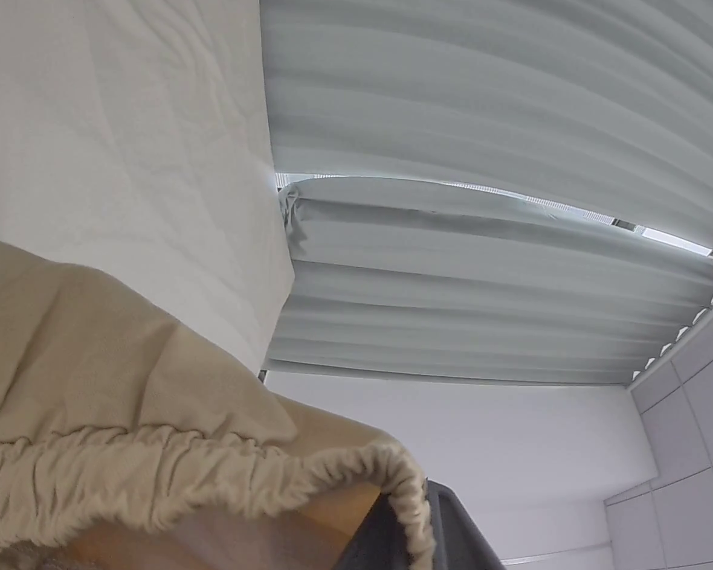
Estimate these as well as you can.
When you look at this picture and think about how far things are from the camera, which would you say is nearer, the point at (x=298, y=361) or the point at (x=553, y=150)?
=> The point at (x=553, y=150), it seems.
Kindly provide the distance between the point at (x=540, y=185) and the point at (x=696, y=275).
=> About 1178 mm, straight-line.
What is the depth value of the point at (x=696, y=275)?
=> 1108 mm.
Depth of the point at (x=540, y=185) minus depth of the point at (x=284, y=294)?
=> Estimated -411 mm.
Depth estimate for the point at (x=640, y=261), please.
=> About 1142 mm.
